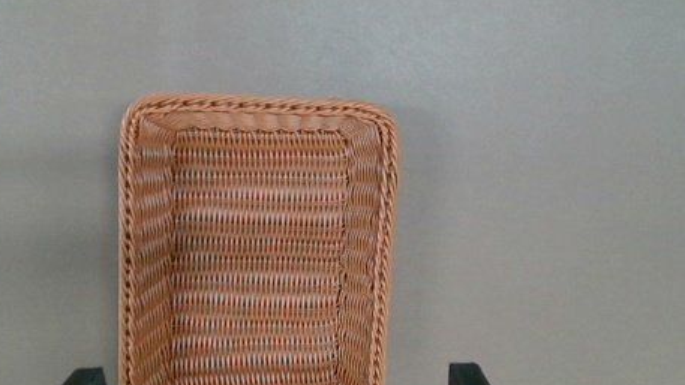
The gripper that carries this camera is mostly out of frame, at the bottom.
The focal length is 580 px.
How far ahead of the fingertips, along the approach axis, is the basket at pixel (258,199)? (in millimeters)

Approximately 409 millimeters

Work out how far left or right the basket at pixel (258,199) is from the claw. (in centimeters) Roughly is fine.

4 centimeters left

